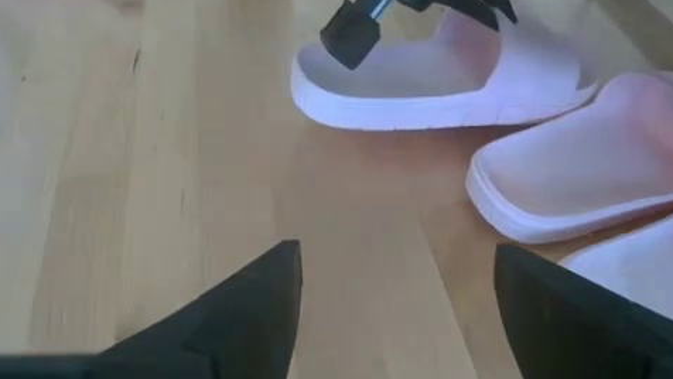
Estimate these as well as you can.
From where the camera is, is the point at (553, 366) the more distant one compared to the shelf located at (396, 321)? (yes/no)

No

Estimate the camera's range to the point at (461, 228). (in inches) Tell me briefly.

The z-distance from the camera to the point at (461, 228) is 12.0 inches.

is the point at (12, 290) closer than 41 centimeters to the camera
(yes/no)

Yes

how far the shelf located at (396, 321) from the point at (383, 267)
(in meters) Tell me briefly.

The Euclidean distance from the shelf located at (396, 321) to the point at (383, 267) measures 0.036 meters.

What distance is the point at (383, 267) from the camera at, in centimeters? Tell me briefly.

The distance from the camera to the point at (383, 267) is 28.9 centimeters.

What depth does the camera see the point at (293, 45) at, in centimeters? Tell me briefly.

The distance between the lens and the point at (293, 45) is 42.8 centimeters.

